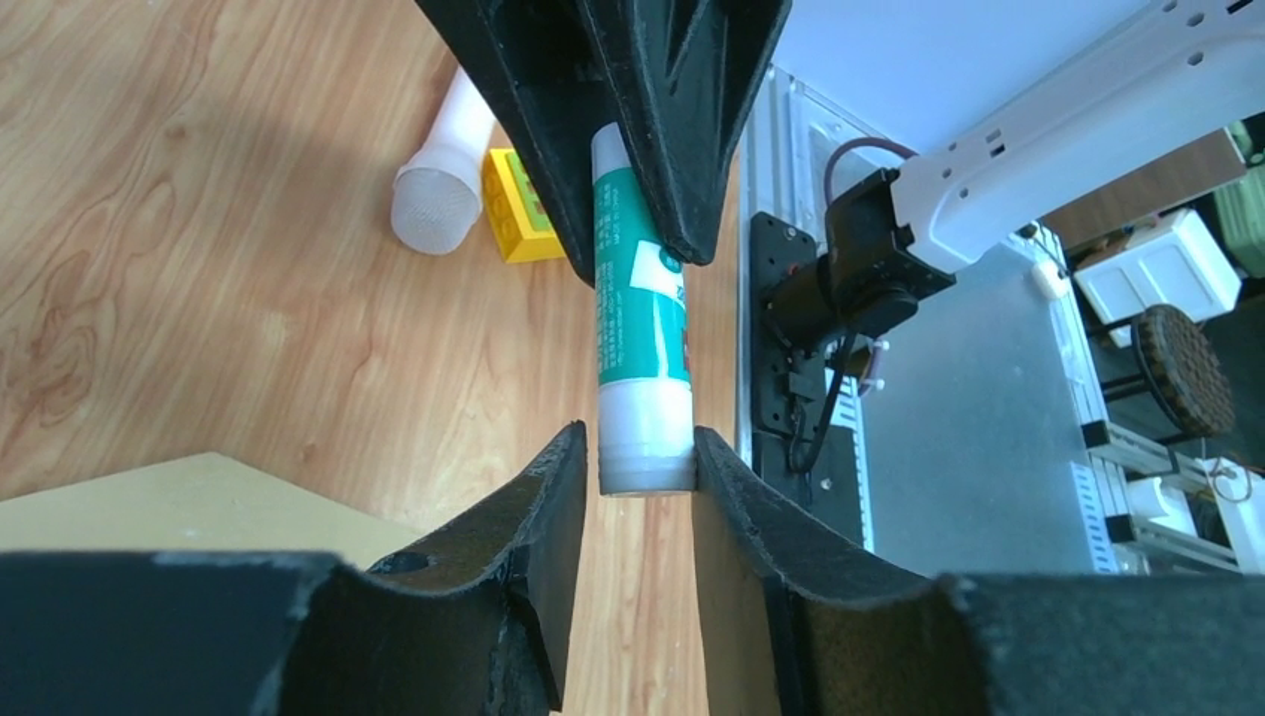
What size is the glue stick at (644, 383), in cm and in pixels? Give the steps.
Physical size ≈ 6.3 cm
Edge pixels: (641, 191), (647, 493)
Apparent size = √((647 − 641)² + (493 − 191)²) = 302 px
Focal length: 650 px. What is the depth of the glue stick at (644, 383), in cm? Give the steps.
Depth = focal length × physical size / apparent size = 650 × 6.3 / 302 = 13.6 cm
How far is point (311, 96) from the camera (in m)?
0.379
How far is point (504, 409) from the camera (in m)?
0.374
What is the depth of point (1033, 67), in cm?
65.9
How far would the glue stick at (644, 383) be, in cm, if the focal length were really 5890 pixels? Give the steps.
Depth = focal length × physical size / apparent size = 5890 × 6.3 / 302 = 122.9 cm
